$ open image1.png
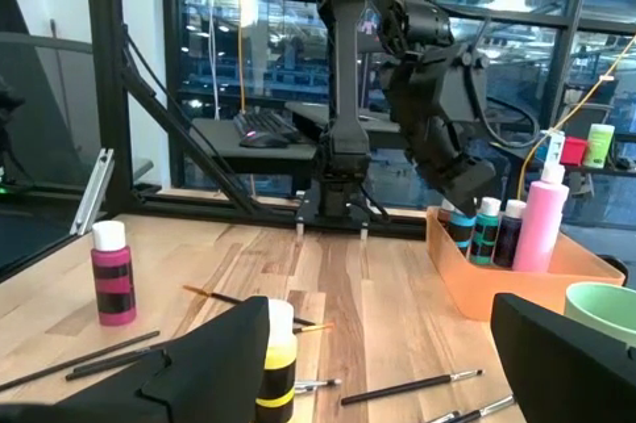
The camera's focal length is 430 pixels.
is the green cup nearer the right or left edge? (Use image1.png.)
right
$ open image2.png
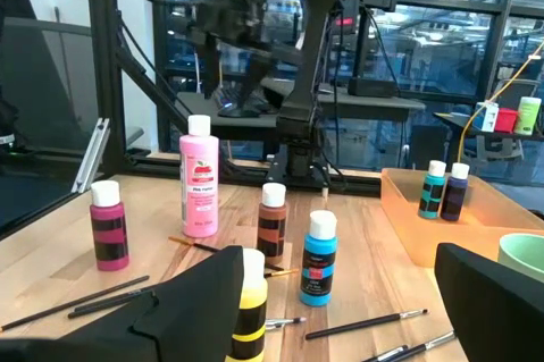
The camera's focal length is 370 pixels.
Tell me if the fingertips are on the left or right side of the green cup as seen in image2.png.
left
